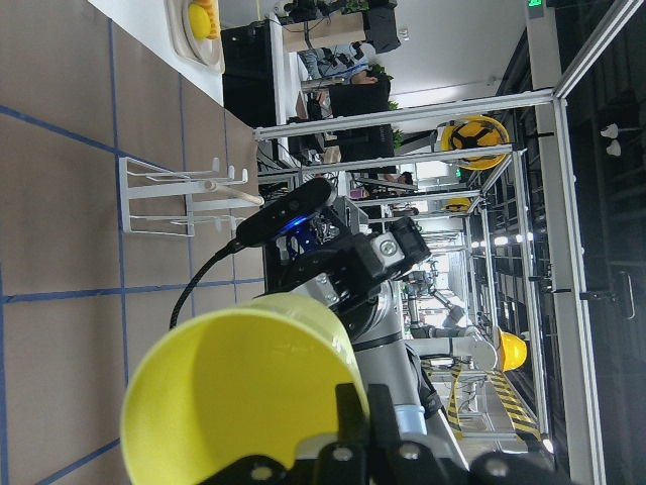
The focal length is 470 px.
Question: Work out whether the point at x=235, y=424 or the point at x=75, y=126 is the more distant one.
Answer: The point at x=75, y=126 lies farther out.

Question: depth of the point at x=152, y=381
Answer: It's 0.172 meters away.

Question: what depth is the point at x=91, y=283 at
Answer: Looks like 0.718 meters.

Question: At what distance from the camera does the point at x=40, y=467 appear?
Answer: 0.602 meters, roughly.

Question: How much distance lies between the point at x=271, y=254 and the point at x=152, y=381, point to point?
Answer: ~0.201 meters

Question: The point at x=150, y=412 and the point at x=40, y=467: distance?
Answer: Close to 0.572 meters.

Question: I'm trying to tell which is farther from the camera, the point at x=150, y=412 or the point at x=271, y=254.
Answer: I think the point at x=271, y=254.

